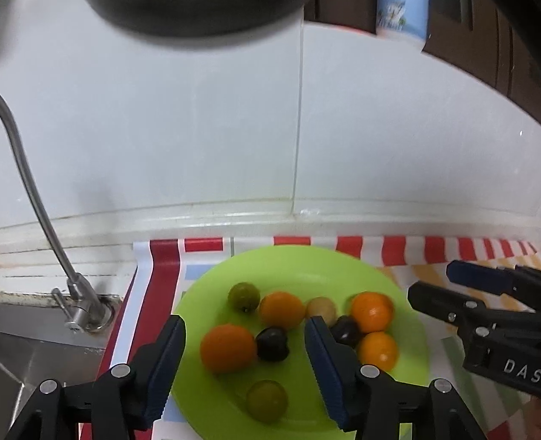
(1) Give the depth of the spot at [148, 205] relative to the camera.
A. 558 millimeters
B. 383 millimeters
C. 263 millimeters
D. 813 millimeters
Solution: C
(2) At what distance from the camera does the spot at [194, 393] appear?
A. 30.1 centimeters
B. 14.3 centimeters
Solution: B
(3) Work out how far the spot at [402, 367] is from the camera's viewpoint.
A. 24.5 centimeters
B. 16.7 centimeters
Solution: B
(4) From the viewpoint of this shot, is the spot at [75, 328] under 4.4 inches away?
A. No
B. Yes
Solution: A
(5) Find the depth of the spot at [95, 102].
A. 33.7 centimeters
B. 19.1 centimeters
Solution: B
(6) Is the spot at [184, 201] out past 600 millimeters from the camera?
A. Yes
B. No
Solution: B
